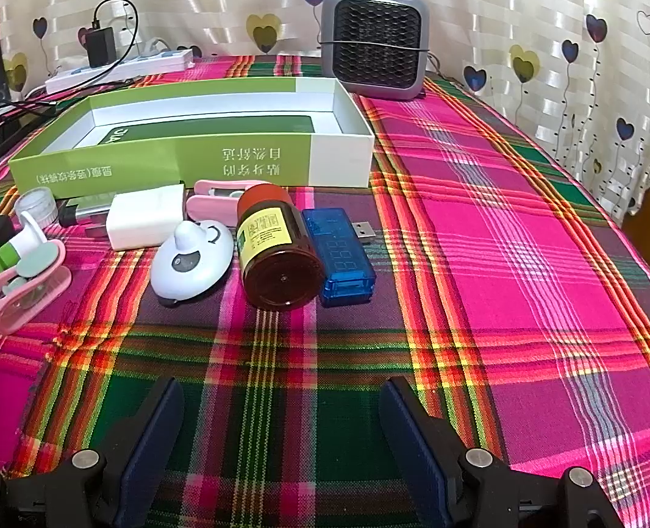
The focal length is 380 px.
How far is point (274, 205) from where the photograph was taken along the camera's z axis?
0.502ft

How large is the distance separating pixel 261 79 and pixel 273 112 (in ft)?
0.11

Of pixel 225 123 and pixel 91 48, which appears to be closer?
pixel 225 123

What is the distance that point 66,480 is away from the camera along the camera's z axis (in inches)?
2.11

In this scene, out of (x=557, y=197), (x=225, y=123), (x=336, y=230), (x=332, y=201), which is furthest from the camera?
(x=225, y=123)

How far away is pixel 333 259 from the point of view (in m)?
0.15

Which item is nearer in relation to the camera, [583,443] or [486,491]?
[486,491]

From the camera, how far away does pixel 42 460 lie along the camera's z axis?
87 mm

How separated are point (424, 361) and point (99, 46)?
0.64 m

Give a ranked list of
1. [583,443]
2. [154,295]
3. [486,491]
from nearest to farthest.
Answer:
[486,491] → [583,443] → [154,295]

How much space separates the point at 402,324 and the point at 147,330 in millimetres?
103

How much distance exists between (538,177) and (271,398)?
29.0cm

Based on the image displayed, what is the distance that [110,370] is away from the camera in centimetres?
11.9

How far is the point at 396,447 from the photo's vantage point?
0.322 ft

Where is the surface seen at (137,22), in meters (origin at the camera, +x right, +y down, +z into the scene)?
(-0.311, -0.437, 0.501)

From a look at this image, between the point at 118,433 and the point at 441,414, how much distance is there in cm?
10.2

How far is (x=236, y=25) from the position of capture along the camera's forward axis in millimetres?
540

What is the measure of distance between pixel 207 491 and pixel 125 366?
0.06m

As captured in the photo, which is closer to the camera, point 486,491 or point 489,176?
point 486,491

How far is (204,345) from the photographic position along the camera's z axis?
133 millimetres

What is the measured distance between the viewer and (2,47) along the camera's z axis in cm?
37.7

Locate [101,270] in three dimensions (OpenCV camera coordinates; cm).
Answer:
(-10.7, 0.2, 15.8)

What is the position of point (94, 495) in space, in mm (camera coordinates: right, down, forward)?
(-46, 47, 55)
